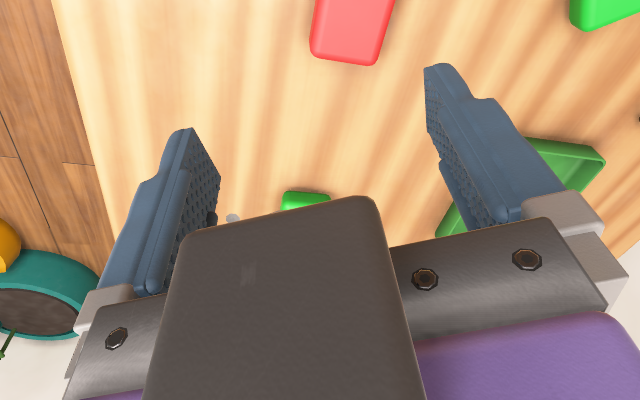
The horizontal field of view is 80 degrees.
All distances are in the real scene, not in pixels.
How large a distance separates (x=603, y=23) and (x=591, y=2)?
2.2 cm

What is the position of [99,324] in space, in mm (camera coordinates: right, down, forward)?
(-46, 26, 79)

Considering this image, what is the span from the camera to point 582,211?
80mm

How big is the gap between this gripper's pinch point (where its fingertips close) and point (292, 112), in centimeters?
20.4

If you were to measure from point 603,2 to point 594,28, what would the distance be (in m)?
0.02

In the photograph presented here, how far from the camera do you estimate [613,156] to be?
416 millimetres

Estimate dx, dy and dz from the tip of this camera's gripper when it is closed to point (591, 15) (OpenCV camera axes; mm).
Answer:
(204, -107, 126)

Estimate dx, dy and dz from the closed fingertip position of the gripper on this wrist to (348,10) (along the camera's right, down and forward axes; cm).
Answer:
(2.3, -10.3, 11.2)

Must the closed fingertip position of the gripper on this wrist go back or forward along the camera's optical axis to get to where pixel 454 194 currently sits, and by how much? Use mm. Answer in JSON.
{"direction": "back", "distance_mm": 30}

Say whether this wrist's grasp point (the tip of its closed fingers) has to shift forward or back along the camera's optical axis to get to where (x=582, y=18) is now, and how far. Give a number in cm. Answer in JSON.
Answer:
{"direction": "forward", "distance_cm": 13.1}

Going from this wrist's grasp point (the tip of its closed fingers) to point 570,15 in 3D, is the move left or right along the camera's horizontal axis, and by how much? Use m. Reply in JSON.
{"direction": "right", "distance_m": 0.200}

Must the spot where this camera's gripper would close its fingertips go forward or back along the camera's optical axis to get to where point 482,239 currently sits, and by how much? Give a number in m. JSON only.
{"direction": "back", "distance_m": 0.084}

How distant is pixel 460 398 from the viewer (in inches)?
2.10

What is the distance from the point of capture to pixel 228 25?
295mm

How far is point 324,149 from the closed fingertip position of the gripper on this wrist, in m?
0.23

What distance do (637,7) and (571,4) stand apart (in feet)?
0.14

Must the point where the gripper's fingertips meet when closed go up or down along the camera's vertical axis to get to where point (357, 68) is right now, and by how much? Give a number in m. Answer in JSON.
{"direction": "up", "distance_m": 0.083}

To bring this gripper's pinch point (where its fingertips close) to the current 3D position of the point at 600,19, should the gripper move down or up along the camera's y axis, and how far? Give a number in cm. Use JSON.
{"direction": "up", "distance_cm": 10.5}

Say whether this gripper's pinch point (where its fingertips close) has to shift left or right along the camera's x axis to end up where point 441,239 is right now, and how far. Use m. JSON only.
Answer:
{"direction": "right", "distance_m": 0.026}

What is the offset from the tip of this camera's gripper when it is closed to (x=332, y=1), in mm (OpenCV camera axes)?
(12, -107, 107)
